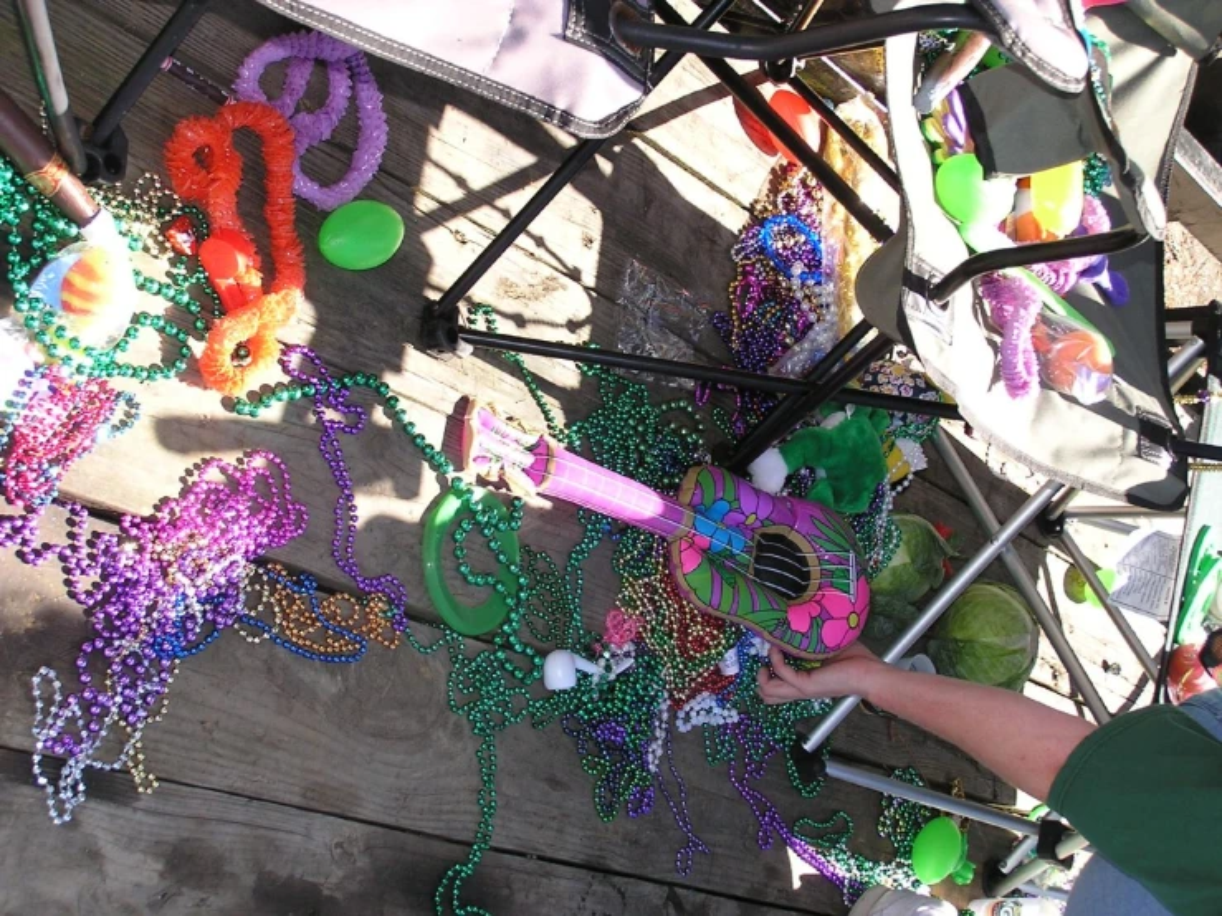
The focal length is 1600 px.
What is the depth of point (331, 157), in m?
1.94
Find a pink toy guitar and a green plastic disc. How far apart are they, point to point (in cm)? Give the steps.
Pink toy guitar: at (708, 536), depth ≈ 205.4 cm
Green plastic disc: at (437, 571), depth ≈ 195.0 cm
Offset in the image plane ≈ 33.8 cm
Depth offset = 205.4 − 195.0 = 10.4 cm
Total distance = √(offset in the image plane² + depth offset²) = √(33.8² + 10.4²) = 35.4 cm
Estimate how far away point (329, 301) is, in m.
1.92
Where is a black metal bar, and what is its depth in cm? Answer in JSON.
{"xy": [701, 374], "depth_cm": 202.6}
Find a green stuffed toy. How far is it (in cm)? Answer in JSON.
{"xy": [832, 460], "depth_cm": 222.8}
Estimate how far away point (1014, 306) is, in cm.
185.9
